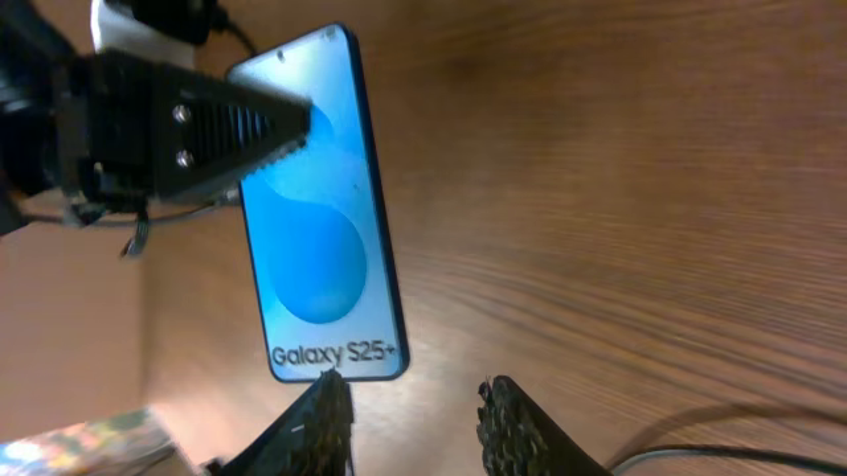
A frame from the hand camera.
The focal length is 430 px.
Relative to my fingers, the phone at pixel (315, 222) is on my left.
